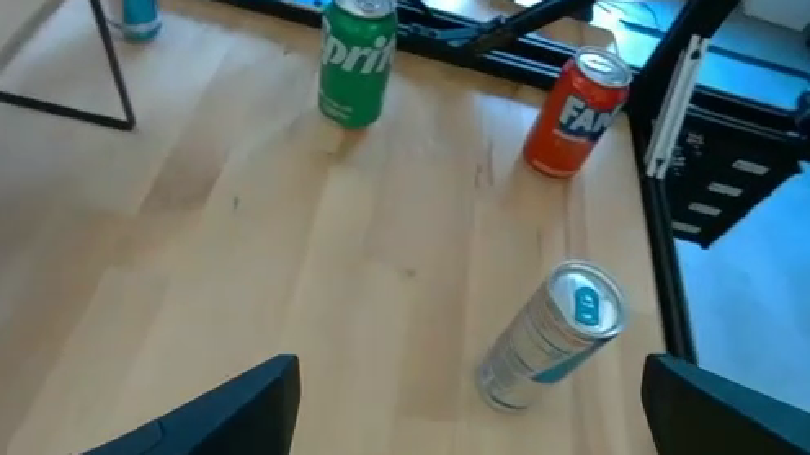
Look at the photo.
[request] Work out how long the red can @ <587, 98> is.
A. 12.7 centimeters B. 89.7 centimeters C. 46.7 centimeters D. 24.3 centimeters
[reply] A
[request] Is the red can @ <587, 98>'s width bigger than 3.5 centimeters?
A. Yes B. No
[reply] A
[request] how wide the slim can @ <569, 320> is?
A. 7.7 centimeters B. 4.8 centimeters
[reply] B
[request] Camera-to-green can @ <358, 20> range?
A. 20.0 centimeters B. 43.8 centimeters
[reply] B
